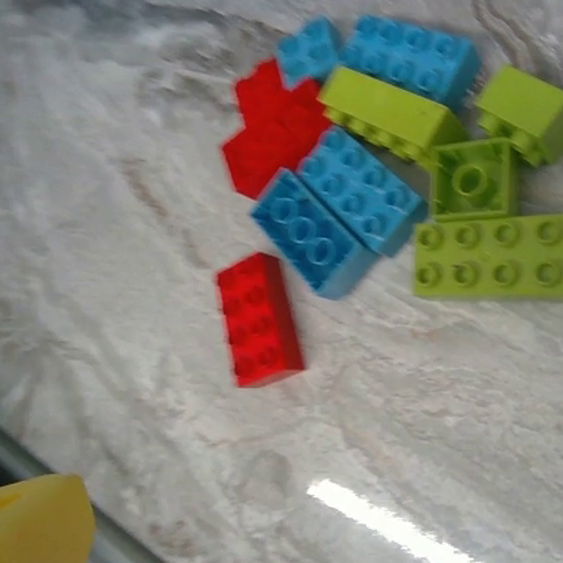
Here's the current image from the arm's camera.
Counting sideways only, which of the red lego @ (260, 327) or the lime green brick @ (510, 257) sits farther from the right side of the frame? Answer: The red lego.
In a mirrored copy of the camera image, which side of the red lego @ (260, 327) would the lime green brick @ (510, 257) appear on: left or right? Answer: Left.
